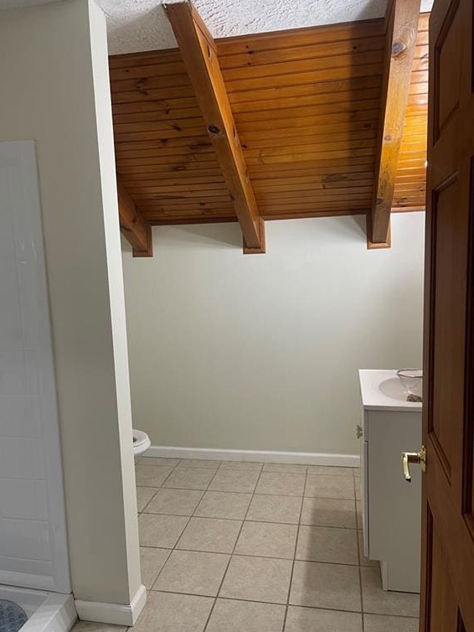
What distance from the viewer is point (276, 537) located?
2.53m

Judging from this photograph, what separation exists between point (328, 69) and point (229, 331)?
73.1 inches

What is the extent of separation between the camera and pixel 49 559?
1.99m

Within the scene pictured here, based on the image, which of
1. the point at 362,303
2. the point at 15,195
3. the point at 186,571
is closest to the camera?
the point at 15,195

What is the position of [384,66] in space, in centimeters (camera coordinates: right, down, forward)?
(59, -100, 188)

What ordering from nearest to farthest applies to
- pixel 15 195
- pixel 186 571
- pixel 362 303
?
pixel 15 195 < pixel 186 571 < pixel 362 303

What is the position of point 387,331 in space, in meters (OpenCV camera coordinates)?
(1.01, 0.10, 3.18)

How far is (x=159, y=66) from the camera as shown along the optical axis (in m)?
2.08

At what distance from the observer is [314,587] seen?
213 centimetres

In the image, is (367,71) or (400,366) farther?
(400,366)

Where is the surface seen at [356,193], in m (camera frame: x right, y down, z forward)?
(0.73, -0.75, 2.89)

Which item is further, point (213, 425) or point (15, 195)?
point (213, 425)

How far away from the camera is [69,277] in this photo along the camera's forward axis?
1809 mm

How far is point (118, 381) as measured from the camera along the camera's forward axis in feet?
6.11

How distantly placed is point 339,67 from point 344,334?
1733mm

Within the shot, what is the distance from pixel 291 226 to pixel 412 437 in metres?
1.71

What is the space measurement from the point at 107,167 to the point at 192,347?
189cm

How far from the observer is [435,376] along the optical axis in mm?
1124

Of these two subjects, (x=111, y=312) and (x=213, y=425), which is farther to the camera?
(x=213, y=425)

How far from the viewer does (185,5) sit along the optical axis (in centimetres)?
165

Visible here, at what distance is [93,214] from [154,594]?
1.67m

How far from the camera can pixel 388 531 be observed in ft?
6.72

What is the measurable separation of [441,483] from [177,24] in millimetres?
1706
